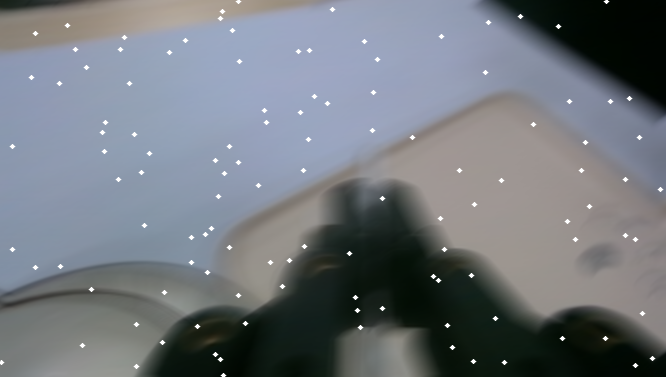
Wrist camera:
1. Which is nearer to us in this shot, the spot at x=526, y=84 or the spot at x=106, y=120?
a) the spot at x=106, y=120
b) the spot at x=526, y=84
a) the spot at x=106, y=120
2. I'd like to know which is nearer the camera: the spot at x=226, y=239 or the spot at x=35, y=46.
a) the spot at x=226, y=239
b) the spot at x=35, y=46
a) the spot at x=226, y=239
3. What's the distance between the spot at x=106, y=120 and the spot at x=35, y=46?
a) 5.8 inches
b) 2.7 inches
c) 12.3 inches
a) 5.8 inches
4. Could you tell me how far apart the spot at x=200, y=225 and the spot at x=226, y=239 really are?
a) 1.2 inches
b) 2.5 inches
a) 1.2 inches
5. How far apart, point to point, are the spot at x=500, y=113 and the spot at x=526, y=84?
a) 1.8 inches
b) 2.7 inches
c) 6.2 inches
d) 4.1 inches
d) 4.1 inches
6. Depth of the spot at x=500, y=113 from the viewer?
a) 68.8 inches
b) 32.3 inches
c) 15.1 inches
c) 15.1 inches
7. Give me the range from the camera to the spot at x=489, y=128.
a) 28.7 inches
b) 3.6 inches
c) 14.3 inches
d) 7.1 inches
c) 14.3 inches
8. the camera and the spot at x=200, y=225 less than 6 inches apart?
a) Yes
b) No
b) No
